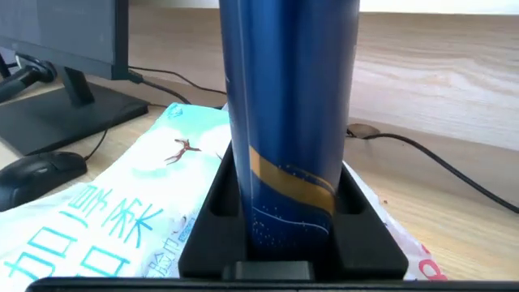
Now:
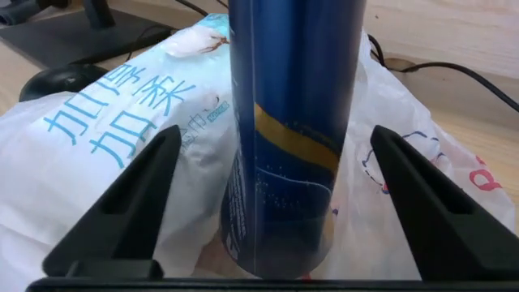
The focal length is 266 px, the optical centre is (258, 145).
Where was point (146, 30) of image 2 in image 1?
[123, 108]
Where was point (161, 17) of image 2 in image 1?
[140, 90]
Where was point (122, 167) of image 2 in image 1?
out of view
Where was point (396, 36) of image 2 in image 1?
[356, 104]
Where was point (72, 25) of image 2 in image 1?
[53, 103]
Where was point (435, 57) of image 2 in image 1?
[393, 122]
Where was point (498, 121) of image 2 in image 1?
[451, 188]
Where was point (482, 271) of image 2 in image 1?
on the gripper
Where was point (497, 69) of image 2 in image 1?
[448, 132]
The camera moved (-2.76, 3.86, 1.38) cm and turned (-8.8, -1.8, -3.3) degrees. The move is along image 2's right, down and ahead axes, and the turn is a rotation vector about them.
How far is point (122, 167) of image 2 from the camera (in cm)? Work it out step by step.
Match in image 1: out of view, so can't triangulate
Estimated depth ~ 11.2 cm
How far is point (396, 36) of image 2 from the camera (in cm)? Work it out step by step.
Match in image 1: (356, 104)
Lens distortion: small
Corrected for the turn = (356, 104) rotated by (8.8, 1.8, 3.3) degrees = (373, 66)
Disparity in y = 66 - 36 = 30 px
Pixels from centre = 66 - 145 = -79 px
Depth = (focal length * move down - pixels from centre * move ahead) / disparity = (266 * 3.86 - (-79) * 1.38) / 30 = (1026.76 - (-109.02)) / 30 = 1135.78 / 30 = 37.9 cm
